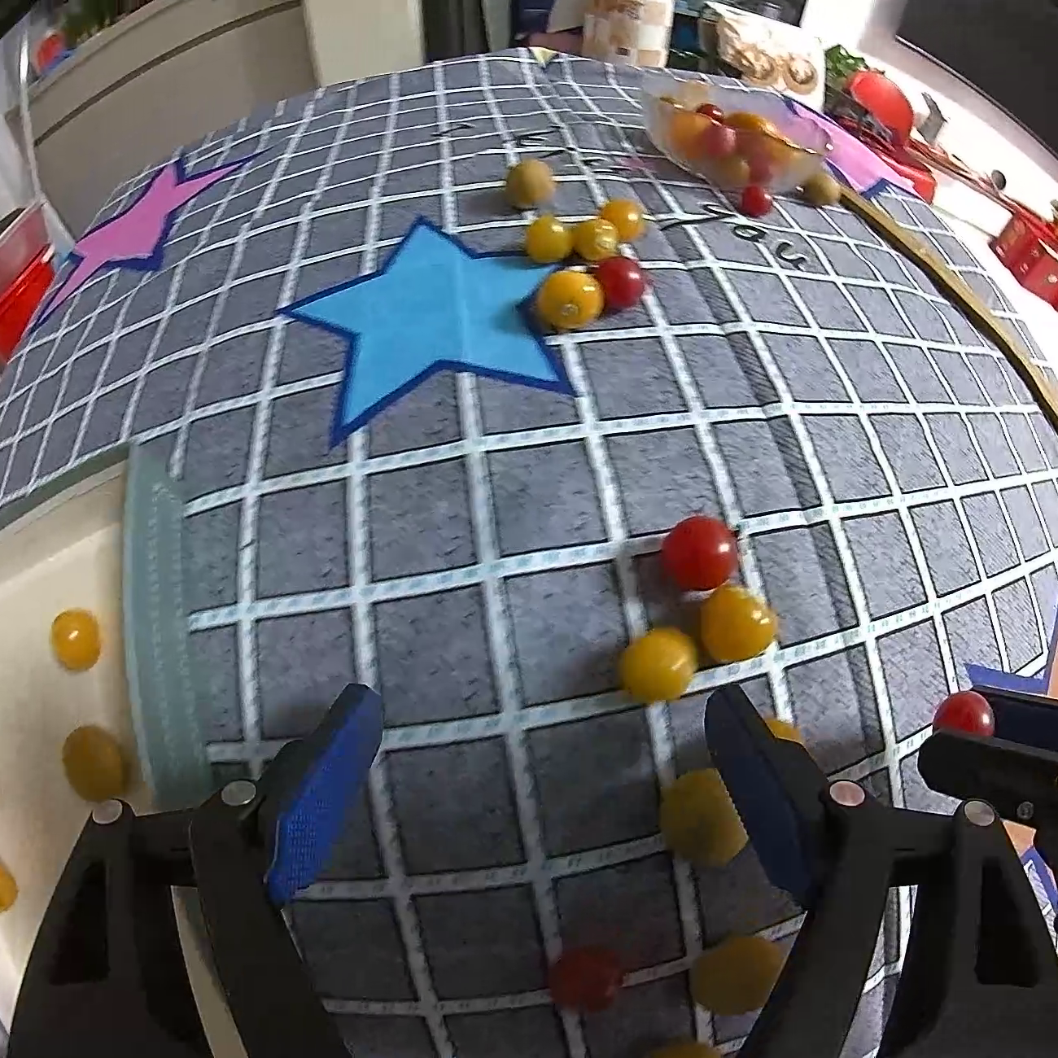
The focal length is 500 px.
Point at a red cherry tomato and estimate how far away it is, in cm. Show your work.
Pixel: (697, 553)
Edge pixels: (673, 580), (727, 526)
Size in the image = sqrt((727 - 673)^2 + (580 - 526)^2) = 76 px
Actual size ≈ 2.1 cm
Distance from the camera = focal length * actual size / size in the image = 500 * 2.1 / 76 = 13.8 cm
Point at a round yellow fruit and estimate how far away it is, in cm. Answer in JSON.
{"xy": [701, 828], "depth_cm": 10.6}
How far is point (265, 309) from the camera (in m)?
0.18
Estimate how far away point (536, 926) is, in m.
0.11
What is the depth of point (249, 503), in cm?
15.1
